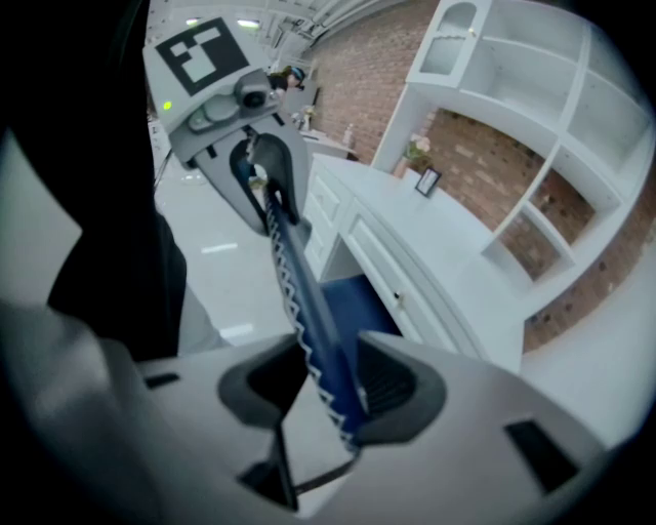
(1) Is there a small framed card in this image?
Solution: Yes.
(2) What's the length of the vector from the surface at x=407, y=323 to the surface at x=401, y=386? A rough figure will do. Spell it out.
Solution: Thirty-four centimetres.
